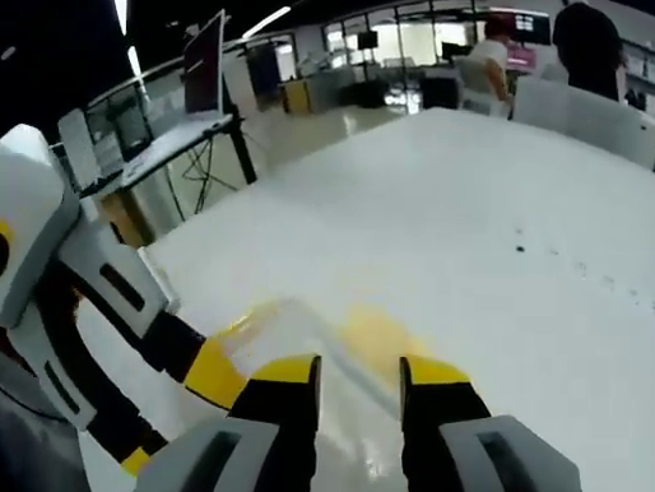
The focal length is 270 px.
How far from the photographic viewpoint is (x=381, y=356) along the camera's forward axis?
0.685 ft

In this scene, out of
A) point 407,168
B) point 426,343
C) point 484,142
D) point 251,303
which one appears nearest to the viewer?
point 426,343

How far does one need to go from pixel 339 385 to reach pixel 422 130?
2.124ft

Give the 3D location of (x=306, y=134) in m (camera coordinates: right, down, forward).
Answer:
(-0.330, -1.615, 3.695)

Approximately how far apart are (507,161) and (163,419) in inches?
25.97

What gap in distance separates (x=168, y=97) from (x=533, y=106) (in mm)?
5547

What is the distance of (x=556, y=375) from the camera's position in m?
0.141

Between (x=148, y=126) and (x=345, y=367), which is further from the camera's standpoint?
(x=148, y=126)

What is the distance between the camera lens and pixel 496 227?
29.3cm

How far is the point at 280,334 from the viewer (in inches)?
9.77

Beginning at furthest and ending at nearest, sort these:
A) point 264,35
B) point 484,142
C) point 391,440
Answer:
1. point 264,35
2. point 484,142
3. point 391,440

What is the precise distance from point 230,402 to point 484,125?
0.815m

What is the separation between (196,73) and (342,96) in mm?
4705

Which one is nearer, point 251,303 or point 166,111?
point 251,303

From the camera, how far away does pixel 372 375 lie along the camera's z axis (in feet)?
0.647

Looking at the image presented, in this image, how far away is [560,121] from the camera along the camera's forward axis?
524 millimetres

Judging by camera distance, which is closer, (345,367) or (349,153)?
(345,367)

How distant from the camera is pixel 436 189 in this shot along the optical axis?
0.389m

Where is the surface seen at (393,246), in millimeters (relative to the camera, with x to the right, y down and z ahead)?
(76, 1, 309)

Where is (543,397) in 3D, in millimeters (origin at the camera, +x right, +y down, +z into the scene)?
(162, 121, 134)

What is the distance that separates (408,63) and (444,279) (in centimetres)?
533.2

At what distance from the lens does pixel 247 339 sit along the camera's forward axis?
0.818 feet

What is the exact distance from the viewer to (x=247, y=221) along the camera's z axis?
1.426 feet
